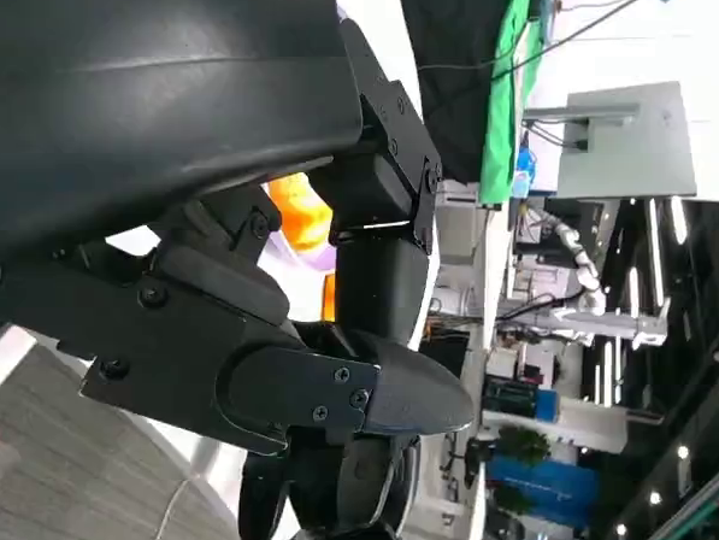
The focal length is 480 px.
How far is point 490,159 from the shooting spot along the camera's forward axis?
0.991 metres

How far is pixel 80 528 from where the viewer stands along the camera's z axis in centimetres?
110.9

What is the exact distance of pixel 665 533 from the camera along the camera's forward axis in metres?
3.680

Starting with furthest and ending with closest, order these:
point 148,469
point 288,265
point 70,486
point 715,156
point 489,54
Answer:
point 715,156, point 148,469, point 70,486, point 489,54, point 288,265

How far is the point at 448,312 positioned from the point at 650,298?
10.021 feet

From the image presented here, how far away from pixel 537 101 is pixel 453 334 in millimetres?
1318

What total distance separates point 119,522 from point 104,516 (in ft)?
0.210

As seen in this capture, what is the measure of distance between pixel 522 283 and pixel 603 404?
7.178 feet

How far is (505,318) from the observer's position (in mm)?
2501

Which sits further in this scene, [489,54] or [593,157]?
[593,157]

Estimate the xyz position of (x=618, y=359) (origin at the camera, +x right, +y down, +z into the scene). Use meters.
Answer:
(2.613, 0.911, 4.700)

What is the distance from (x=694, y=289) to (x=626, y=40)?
332.3cm

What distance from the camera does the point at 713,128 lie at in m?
1.999

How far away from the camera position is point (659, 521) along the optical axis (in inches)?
159.36

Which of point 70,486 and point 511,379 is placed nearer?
point 70,486

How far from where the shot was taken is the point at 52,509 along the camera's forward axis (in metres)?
1.039

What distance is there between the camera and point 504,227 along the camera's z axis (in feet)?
4.766

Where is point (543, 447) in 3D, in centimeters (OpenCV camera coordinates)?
(187.1, 181.3, 474.9)

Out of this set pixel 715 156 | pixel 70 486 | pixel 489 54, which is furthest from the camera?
pixel 715 156

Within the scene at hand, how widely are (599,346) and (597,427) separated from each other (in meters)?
0.817

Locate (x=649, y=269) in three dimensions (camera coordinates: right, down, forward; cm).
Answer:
(293.2, -0.6, 469.3)

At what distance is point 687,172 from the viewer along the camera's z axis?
4.105 feet
